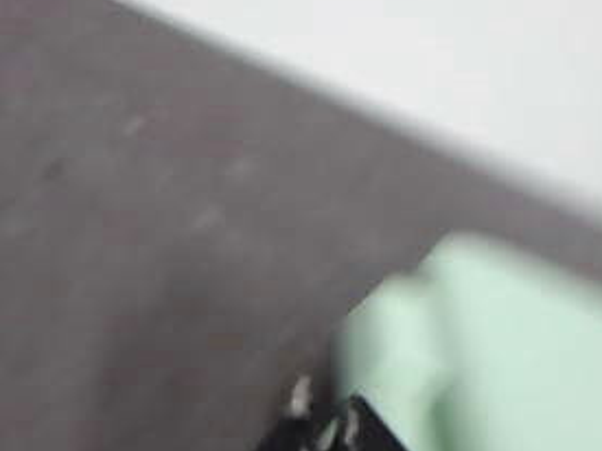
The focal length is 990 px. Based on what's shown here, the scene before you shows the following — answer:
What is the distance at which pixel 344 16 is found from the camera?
2.325 feet

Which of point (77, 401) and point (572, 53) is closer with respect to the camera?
point (77, 401)

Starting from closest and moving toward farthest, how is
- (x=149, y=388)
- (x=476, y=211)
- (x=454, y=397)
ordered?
(x=454, y=397) < (x=149, y=388) < (x=476, y=211)

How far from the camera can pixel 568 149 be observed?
77.1cm

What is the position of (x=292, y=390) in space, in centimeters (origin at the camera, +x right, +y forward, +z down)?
(-0.3, 40.1, 6.6)

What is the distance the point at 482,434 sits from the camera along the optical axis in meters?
0.278

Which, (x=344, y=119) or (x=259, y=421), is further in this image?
(x=344, y=119)

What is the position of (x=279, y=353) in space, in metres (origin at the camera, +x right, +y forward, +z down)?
(-0.009, 0.421, 0.054)

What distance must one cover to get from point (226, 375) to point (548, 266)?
1.045ft

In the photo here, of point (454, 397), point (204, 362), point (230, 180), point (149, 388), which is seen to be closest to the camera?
point (454, 397)

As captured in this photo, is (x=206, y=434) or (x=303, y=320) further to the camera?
(x=303, y=320)

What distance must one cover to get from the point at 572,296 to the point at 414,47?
0.381 m

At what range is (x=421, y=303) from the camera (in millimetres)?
335

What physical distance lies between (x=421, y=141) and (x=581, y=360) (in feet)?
1.385

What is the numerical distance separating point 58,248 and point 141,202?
0.070 meters

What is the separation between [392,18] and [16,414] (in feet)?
1.534

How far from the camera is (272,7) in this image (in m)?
0.703

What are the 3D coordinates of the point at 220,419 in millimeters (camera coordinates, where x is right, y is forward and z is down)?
(-30, 368, 71)

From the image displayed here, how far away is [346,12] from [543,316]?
405 mm

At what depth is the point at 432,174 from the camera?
2.267 ft

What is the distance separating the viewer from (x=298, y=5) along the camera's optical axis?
703 millimetres

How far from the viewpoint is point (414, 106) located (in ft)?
2.454

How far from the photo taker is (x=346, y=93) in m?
0.738
